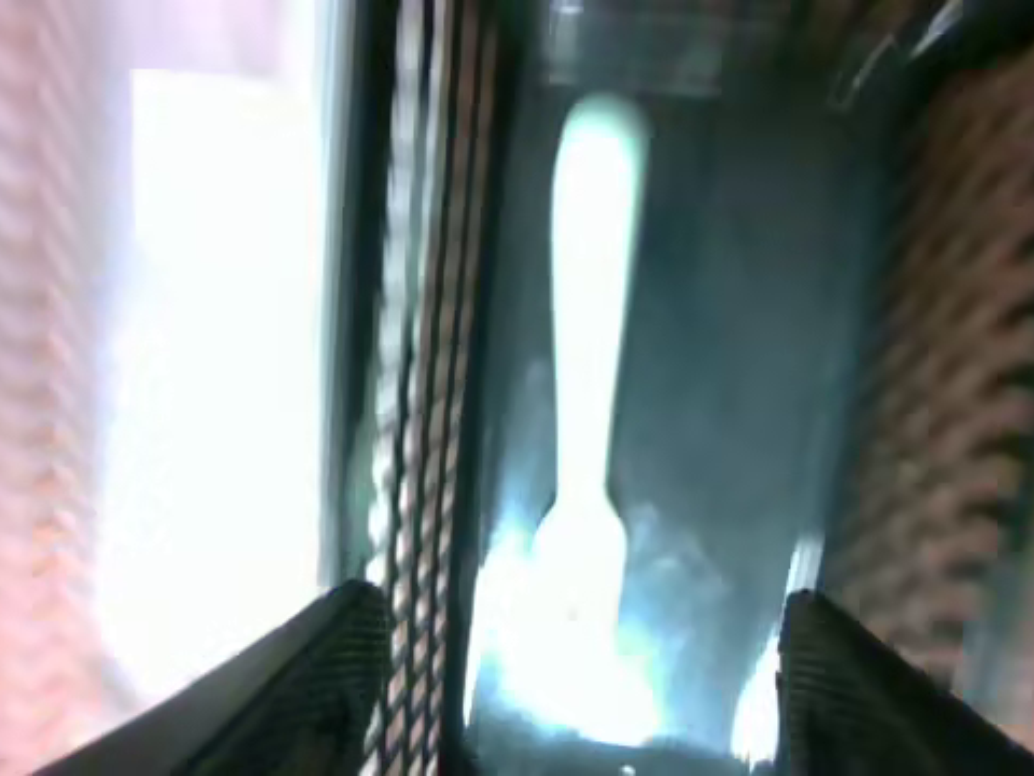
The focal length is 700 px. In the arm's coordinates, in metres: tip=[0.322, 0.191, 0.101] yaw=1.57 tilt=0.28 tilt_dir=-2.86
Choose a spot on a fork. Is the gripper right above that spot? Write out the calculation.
Fork: pixel (597, 324)
Spot straight below the gripper: (608, 451)
Offset right in the picture ≈ -0.003 m
Offset up in the picture ≈ 0.036 m
Picture right, in the arm's axes = (cos(yaw), sin(yaw)) = (cos(1.57), sin(1.57)) = (0.001, 1.000)
Picture up, in the arm's axes = (-sin(yaw), cos(yaw)) = (-1.000, 0.001)
Move = offset right × picture right + offset up × picture up = -0.003 × (0.001, 1.000) + 0.036 × (-1.000, 0.001) = (-0.036, -0.003) m
Goal = tip + move = (0.322, 0.191) + (-0.036, -0.003) = (0.286, 0.188) m
Distance to move = √((-0.036)² + (-0.003)²) = 0.036 m
Lined up (within 0.02 m)? 0.036 ≥ 0.02, so no
